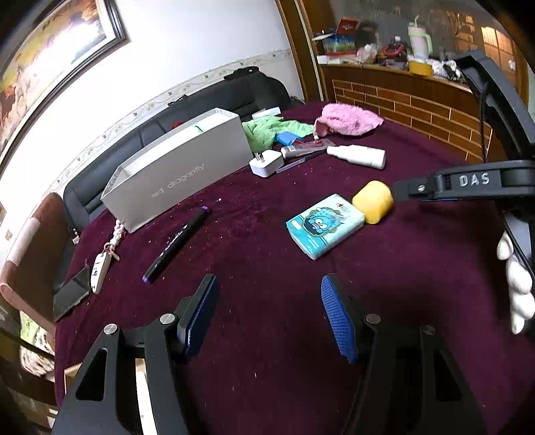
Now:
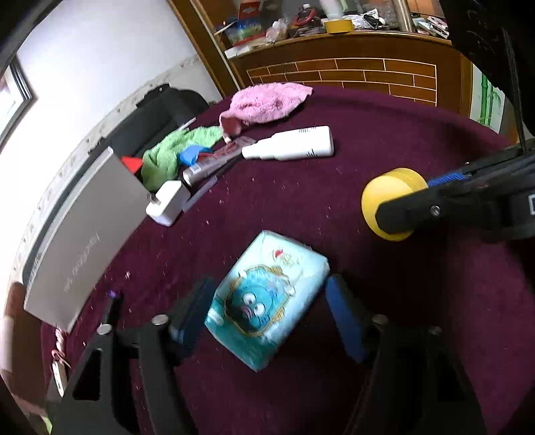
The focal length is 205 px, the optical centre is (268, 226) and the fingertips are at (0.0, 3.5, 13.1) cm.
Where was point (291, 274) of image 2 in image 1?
[344, 215]
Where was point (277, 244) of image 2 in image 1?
[341, 201]
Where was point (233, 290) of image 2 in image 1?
[311, 215]
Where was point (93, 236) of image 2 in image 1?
[200, 165]
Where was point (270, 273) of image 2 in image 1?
[333, 212]
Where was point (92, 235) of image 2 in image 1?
[199, 164]
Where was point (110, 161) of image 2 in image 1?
[237, 120]
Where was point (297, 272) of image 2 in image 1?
[348, 215]
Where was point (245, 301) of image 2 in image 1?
[316, 221]
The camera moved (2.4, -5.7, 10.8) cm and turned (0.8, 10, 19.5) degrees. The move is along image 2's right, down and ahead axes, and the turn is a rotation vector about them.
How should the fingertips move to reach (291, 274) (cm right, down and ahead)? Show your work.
Match in image 1: (344, 215)
Lens distortion: small
Without the rotation = (344, 215) rotated by (-0.8, -10, -19.5) degrees = (299, 201)
Shift in y = 201 - 274 = -73 px
Pixels from centre = 201 - 226 = -25 px
Depth = (focal length * move down - pixels from centre * move ahead) / shift = (205 * (-5.7) - (-25) * 10.8) / (-73) = (-1168.5 - (-270)) / (-73) = -898.5 / (-73) = 12.3 cm
Right of the camera = (x - centre x) * depth / focal length = (291 - 268) * 12.3 / 205 = 1.4 cm
Down from the camera = (y - centre y) * depth / focal length = (274 - 226) * 12.3 / 205 = 2.9 cm
From the fingertips = (right, down, depth) - fingertips = (1.4, 2.9, 12.3) - (0.0, 3.5, 13.1) = (1.4, -0.6, -0.8) cm
Between the fingers? yes
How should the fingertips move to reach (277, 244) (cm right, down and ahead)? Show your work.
Match in image 1: (341, 201)
Lens distortion: small
Without the rotation = (341, 201) rotated by (-0.8, -10, -19.5) degrees = (292, 189)
Shift in y = 189 - 244 = -55 px
Pixels from centre = 189 - 226 = -37 px
Depth = (focal length * move down - pixels from centre * move ahead) / shift = (205 * (-5.7) - (-37) * 10.8) / (-55) = (-1168.5 - (-399.6)) / (-55) = -768.9 / (-55) = 14.0 cm
Right of the camera = (x - centre x) * depth / focal length = (277 - 268) * 14.0 / 205 = 0.6 cm
Down from the camera = (y - centre y) * depth / focal length = (244 - 226) * 14.0 / 205 = 1.2 cm
From the fingertips = (right, down, depth) - fingertips = (0.6, 1.2, 14.0) - (0.0, 3.5, 13.1) = (0.6, -2.3, 0.9) cm
Between the fingers? no
